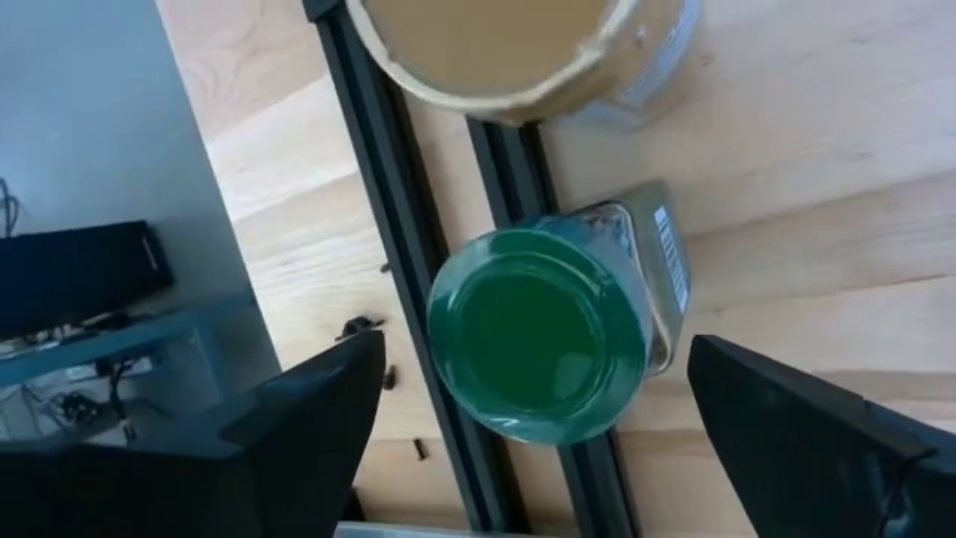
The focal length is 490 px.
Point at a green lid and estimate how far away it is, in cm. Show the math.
Pixel: (541, 332)
Opposite edges: (433, 286), (636, 387)
Span in the image = √((636 − 433)² + (387 − 286)²) = 227 px
Actual span ≈ 4.8 cm
Distance = focal length × actual span ÷ span in the image = 490 × 4.8 ÷ 227 = 10.4 cm
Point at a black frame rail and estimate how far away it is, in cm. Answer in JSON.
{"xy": [399, 224], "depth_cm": 21.9}
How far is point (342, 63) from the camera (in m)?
0.211
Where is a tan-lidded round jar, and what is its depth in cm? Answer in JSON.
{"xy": [508, 54], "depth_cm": 8.3}
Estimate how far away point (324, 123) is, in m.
0.248
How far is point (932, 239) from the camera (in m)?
0.152
